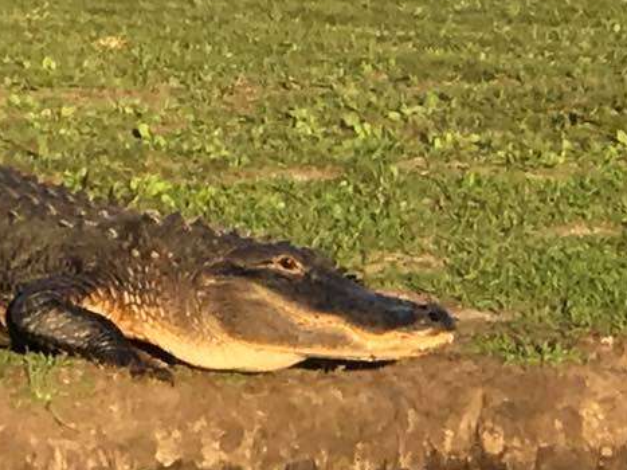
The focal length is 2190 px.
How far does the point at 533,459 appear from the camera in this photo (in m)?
7.96

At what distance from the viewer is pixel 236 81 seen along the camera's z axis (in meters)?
14.2

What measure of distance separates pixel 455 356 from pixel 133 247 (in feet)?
4.23

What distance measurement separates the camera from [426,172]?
11637 millimetres

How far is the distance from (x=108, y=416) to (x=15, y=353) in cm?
65

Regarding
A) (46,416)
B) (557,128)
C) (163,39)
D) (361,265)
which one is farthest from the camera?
(163,39)

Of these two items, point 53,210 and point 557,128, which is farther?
point 557,128

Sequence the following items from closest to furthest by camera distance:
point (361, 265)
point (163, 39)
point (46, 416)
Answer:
point (46, 416)
point (361, 265)
point (163, 39)

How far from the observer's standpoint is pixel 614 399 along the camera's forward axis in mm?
8163

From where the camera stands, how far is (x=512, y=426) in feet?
26.4

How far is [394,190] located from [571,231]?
110cm

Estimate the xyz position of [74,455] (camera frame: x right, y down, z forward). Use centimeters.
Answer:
(-84, 78, 770)

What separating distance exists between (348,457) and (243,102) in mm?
6017

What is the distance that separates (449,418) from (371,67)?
693cm

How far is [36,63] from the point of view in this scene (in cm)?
1479

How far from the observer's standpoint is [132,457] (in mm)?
7775

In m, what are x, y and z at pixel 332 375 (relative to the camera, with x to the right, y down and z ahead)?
(0.07, 0.52, 8.13)

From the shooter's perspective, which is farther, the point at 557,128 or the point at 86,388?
the point at 557,128

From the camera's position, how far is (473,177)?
11382 mm

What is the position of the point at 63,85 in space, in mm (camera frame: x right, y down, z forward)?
(-1622, -972, 14220)

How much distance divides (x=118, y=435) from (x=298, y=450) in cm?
65

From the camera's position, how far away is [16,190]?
28.8ft
